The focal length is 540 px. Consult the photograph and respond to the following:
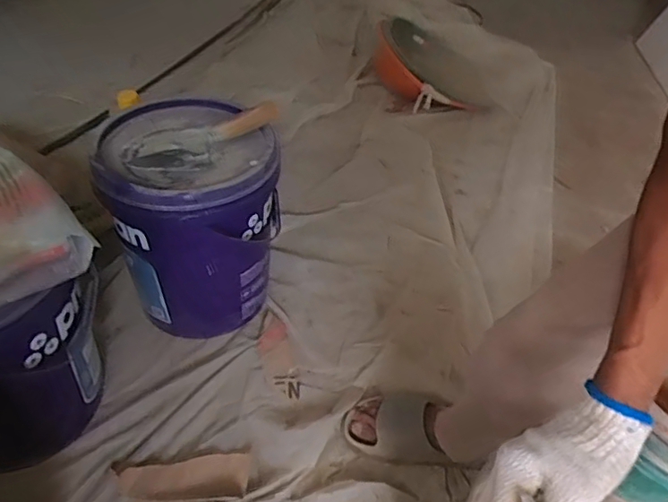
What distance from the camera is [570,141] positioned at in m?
1.60

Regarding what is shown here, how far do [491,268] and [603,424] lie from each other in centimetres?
85.5

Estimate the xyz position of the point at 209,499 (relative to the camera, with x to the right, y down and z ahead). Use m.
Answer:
(-0.190, 0.378, 0.814)

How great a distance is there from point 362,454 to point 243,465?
7.88 inches

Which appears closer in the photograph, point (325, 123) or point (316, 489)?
point (316, 489)

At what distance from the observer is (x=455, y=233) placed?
1.32 metres

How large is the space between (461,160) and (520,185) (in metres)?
0.18

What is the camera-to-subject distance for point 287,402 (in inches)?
38.09

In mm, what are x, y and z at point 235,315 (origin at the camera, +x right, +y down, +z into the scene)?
(-189, 124, 1025)

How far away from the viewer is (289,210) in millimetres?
1304

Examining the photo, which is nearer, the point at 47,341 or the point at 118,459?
the point at 47,341

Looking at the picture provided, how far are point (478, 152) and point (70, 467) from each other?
1.28 metres

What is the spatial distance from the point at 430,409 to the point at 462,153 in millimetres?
858

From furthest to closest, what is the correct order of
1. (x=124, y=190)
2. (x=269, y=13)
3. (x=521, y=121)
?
(x=269, y=13)
(x=521, y=121)
(x=124, y=190)

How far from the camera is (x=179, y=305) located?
3.171 ft

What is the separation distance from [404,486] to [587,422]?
545mm

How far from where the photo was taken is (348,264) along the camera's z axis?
3.986 ft

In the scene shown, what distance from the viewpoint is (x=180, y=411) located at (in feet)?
3.04

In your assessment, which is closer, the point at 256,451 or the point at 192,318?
the point at 256,451

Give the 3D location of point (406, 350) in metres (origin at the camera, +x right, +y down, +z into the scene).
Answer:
(0.140, 0.191, 1.025)

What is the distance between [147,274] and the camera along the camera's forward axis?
0.92 m

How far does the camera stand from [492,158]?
61.03 inches

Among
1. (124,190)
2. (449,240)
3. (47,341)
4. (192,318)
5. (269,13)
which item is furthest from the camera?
(269,13)
